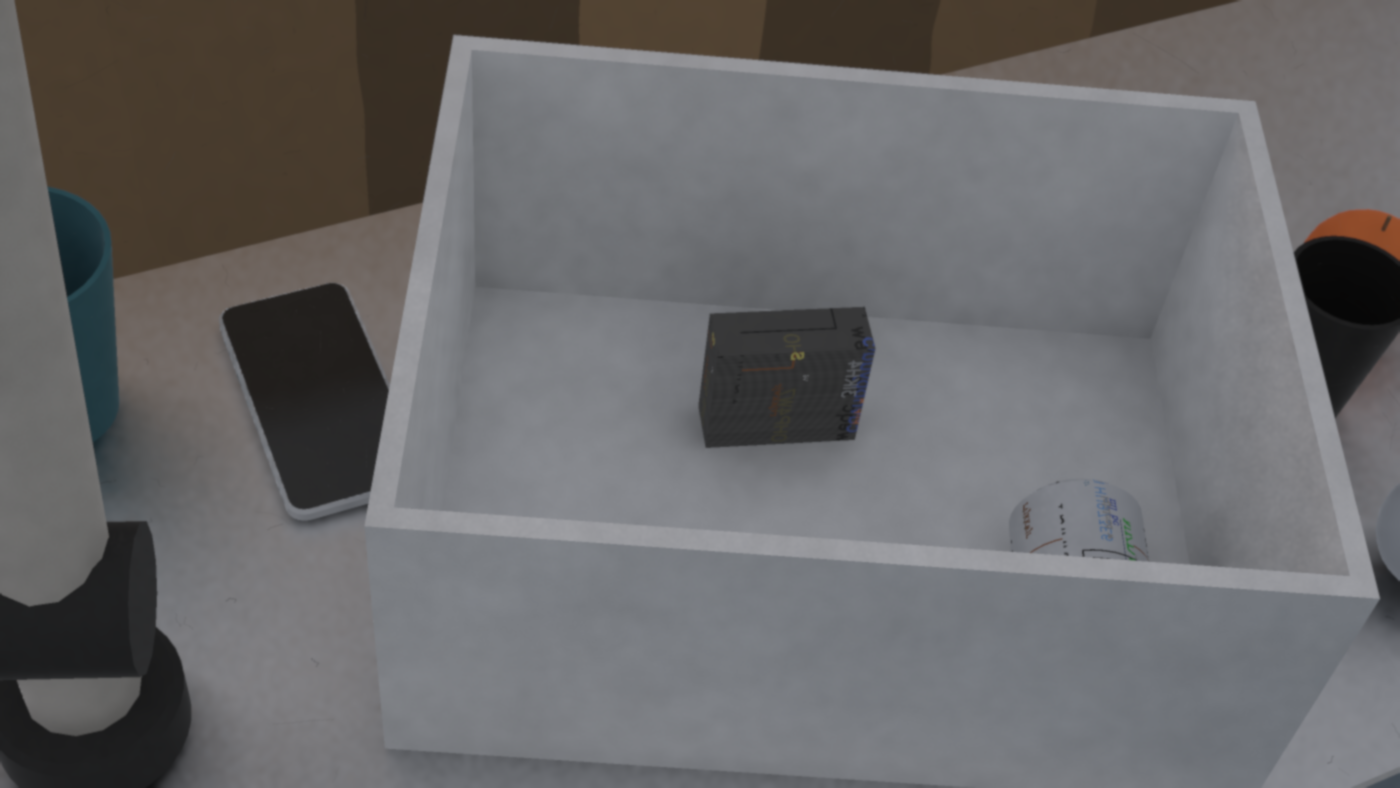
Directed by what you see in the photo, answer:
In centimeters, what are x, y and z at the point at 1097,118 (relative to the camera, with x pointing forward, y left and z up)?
(93.5, -19.8, 13.7)

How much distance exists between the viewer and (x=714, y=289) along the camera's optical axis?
1036 mm

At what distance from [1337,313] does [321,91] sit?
75.5 centimetres

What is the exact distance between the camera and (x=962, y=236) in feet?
3.280

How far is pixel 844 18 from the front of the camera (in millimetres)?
1578

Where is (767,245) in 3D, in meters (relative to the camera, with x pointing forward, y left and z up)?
(1.009, -0.036, 0.080)

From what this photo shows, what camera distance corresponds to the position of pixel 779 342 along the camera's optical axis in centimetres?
93.1

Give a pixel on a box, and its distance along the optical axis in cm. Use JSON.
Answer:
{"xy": [785, 376], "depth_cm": 94.2}

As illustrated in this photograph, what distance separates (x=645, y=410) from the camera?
992 mm

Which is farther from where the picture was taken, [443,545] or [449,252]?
[449,252]

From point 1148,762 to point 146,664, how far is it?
440 millimetres

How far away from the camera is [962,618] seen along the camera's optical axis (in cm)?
76.0

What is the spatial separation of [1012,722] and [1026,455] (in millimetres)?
209

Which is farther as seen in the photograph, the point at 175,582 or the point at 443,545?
the point at 175,582

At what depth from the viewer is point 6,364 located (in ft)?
2.188

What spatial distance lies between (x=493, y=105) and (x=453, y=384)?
0.142 m

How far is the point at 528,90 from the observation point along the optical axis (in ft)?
3.058
